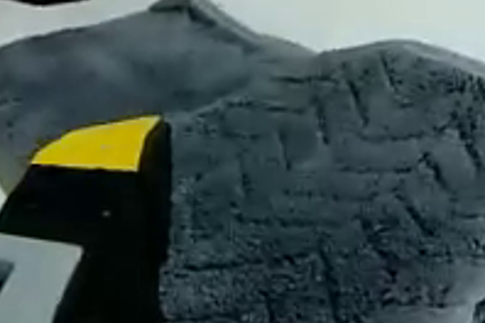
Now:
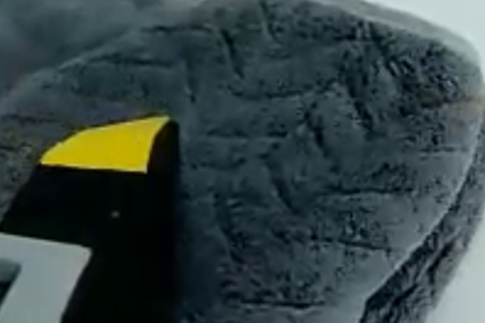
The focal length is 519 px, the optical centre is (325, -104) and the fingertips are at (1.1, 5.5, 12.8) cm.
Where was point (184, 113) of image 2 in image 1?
[318, 153]
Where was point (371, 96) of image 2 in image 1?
[478, 139]
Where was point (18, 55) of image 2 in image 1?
[131, 95]
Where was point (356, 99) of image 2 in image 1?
[466, 141]
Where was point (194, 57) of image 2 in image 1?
[324, 105]
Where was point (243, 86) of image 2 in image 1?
[368, 131]
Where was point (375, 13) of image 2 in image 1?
[479, 68]
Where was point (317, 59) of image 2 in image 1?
[434, 108]
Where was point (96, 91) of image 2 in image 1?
[236, 134]
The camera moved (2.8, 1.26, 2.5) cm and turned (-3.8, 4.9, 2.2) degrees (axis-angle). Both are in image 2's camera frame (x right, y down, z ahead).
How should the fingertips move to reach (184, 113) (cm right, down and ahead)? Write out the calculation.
Same point in image 1: (318, 153)
Lens distortion: too large to triangulate
Depth ≈ 13.5 cm
Right of the camera ≈ -4.0 cm
Down from the camera ≈ 6.2 cm
Offset = (right, down, depth) − fingertips = (-4.0, 6.2, 13.5) − (1.1, 5.5, 12.8) = (-5.1, 0.7, 0.7) cm
Between the fingers? no
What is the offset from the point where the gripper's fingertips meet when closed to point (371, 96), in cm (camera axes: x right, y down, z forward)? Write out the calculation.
Same point in image 1: (478, 139)
Lens distortion: too large to triangulate
Depth ≈ 14.0 cm
Right of the camera ≈ 1.3 cm
Down from the camera ≈ 5.7 cm
Offset = (right, down, depth) − fingertips = (1.3, 5.7, 14.0) − (1.1, 5.5, 12.8) = (0.2, 0.2, 1.2) cm
Between the fingers? maybe
